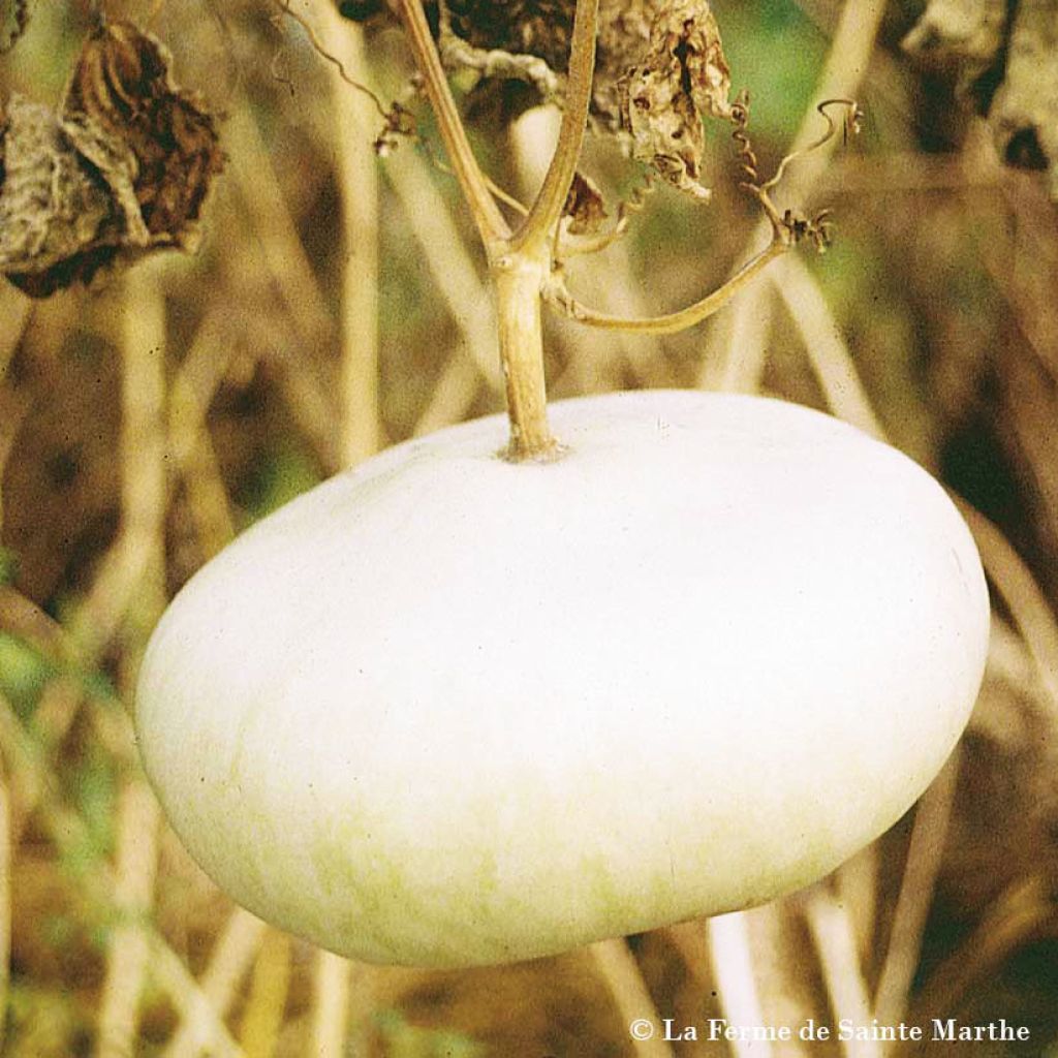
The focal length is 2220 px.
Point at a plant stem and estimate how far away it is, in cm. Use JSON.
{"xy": [677, 316], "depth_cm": 45.3}
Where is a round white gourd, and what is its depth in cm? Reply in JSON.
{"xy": [568, 677], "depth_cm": 40.1}
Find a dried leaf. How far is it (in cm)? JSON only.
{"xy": [584, 207], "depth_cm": 49.0}
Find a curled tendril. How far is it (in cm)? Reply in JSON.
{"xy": [744, 139], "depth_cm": 43.4}
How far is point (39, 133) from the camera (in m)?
0.520
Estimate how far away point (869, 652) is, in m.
0.415
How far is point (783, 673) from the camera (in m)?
0.406
